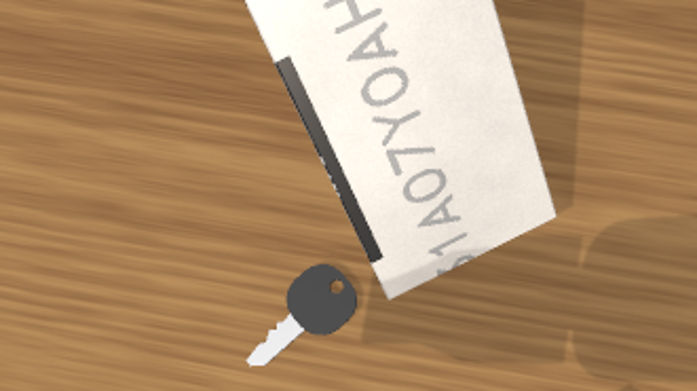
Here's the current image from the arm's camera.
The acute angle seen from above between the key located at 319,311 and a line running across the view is 41 deg.
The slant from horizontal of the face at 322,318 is 0 deg.
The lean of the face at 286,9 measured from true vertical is 45 deg.
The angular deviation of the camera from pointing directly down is 11 deg.
